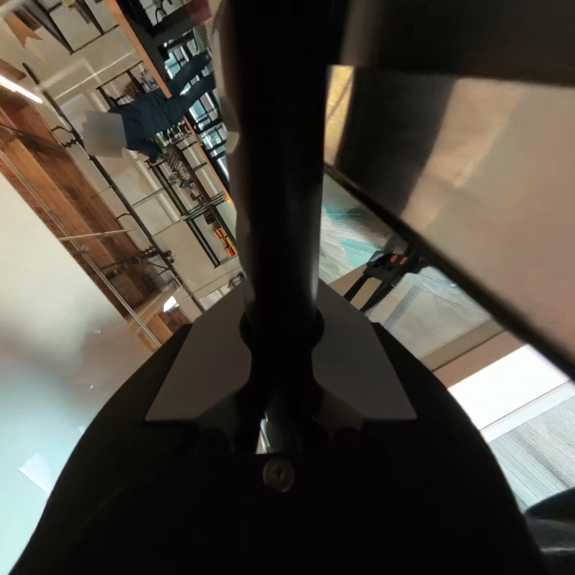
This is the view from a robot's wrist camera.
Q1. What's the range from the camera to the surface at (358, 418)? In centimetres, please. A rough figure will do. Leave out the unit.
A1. 6

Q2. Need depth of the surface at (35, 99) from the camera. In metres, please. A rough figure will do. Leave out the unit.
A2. 4.43

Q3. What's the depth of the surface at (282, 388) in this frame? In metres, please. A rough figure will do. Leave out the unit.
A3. 0.09

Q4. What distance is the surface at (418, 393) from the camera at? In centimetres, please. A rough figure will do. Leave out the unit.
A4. 7

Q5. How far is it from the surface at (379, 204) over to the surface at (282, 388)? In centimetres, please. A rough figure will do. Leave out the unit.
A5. 13

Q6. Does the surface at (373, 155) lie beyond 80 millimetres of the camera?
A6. no

